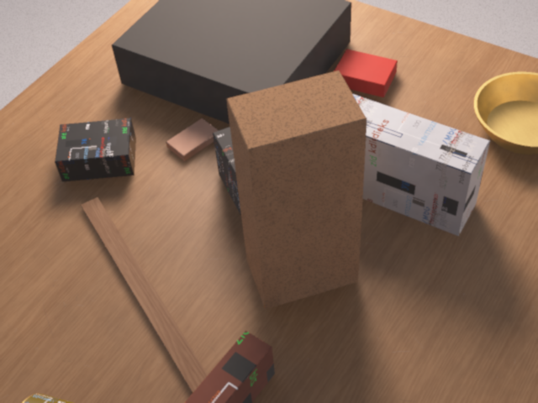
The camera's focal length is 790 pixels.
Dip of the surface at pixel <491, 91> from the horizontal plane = 62 degrees
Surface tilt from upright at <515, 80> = 25 degrees
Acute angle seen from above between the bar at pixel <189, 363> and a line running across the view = 59 degrees
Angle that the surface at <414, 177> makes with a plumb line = 0 degrees
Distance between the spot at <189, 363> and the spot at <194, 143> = 279 millimeters
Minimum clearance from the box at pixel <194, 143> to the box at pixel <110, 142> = 36 millimeters
